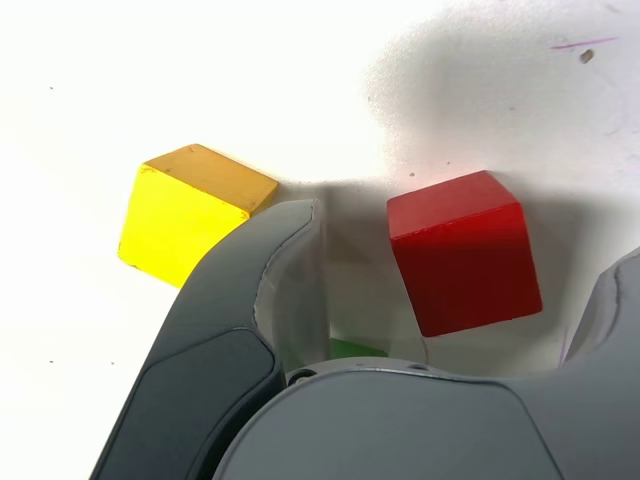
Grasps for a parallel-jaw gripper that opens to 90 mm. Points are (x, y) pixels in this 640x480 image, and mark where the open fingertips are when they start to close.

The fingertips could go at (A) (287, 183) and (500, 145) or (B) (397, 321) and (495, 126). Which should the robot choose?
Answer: B

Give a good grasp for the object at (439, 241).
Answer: [[373, 260], [538, 214]]

